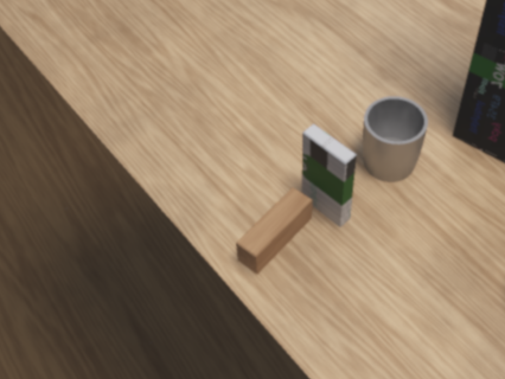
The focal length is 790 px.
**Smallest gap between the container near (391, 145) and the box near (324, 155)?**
3.2 centimeters

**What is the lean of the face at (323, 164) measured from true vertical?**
0 degrees

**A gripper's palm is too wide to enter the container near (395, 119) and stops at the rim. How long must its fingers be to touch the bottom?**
3.5 centimeters

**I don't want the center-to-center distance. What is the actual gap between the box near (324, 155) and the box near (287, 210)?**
0.7 centimeters

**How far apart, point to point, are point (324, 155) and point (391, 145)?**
5.0 centimeters

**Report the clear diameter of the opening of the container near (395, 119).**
3.5 centimeters

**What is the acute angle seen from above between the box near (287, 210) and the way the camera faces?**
44 degrees

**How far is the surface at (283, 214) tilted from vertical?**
89 degrees

